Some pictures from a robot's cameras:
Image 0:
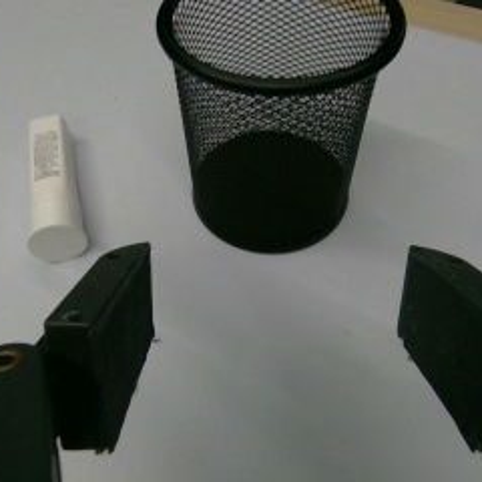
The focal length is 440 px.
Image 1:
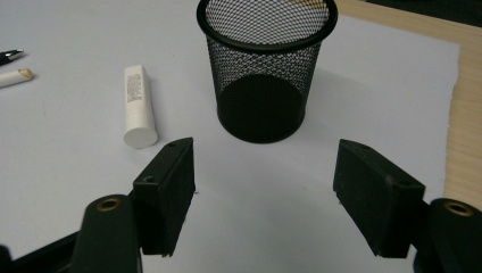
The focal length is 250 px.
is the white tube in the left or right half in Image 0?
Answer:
left
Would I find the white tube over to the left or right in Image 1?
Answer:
left
